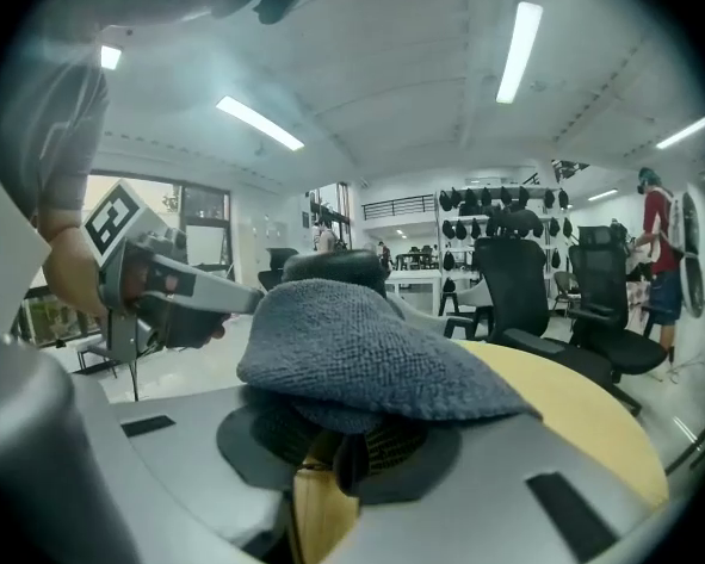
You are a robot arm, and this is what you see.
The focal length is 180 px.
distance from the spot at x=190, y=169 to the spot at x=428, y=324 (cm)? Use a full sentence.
The real-world distance between the spot at x=190, y=169 and the spot at x=428, y=324 is approximately 384 cm.
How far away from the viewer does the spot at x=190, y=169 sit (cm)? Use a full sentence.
The depth of the spot at x=190, y=169 is 202 cm.
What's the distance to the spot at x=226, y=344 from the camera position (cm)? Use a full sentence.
Looking through the camera, the spot at x=226, y=344 is about 202 cm away.
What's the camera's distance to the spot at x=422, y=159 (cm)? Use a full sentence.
The z-distance from the camera to the spot at x=422, y=159 is 285 cm.
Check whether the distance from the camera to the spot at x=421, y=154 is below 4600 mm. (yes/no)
yes
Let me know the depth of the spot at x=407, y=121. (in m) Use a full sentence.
The spot at x=407, y=121 appears at a camera distance of 2.05 m.
